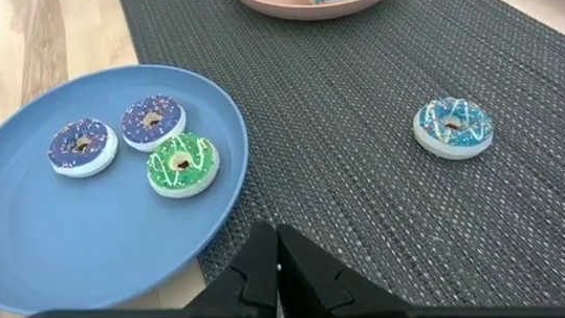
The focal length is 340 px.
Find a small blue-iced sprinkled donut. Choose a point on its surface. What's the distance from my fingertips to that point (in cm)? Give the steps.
Where the fingertips would meet: at (274, 236), depth ≈ 10.9 cm
Small blue-iced sprinkled donut: at (84, 145), depth ≈ 24.7 cm
Forward = object depth - fingertip depth = 24.7 - 10.9 = 13.8 cm
Right of the fingertips ≈ -12.4 cm
Down from the fingertips ≈ -4.2 cm
Total distance = √(forward² + right² + down²) = √(13.8² + (-12.4)² + (-4.2)²) = 19.0 cm
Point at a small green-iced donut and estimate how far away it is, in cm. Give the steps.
Pixel: (183, 163)
Edges: (149, 183), (216, 149)
Size in pixels = √((216 - 149)² + (183 - 149)²) = 75 px
Actual size ≈ 4.8 cm
Depth = focal length × actual size / size in pixels = 340 × 4.8 / 75 = 21.8 cm
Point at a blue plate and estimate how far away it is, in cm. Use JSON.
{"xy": [63, 242], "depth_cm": 21.4}
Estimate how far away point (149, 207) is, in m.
0.23
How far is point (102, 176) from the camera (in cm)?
24.5
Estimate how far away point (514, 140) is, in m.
0.23
